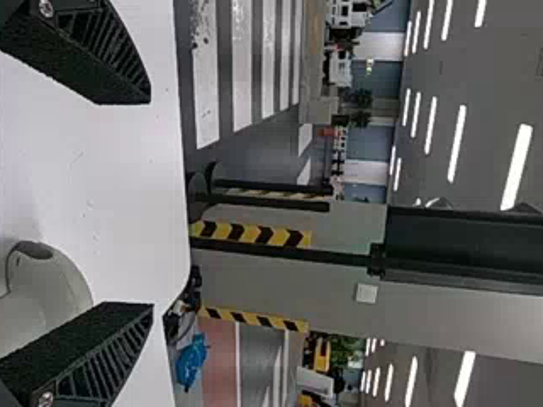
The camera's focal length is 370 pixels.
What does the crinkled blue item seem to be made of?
Thin plastic

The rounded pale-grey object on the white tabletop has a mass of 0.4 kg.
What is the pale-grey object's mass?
0.4 kg

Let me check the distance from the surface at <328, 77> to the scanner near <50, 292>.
8.96 m

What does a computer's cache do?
It keeps frequently used data close at hand so it can be accessed faster.

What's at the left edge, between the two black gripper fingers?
It is a rounded, pale-grey plastic object, only partly in view.

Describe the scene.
A sideways view shows a white tabletop with black gripper fingers reaching over it in a large indoor space. Beyond it are a pillar with yellow and black stripes, a floor with white stripes, and some plants. Rows of bright strip lights hang from a dark ceiling.

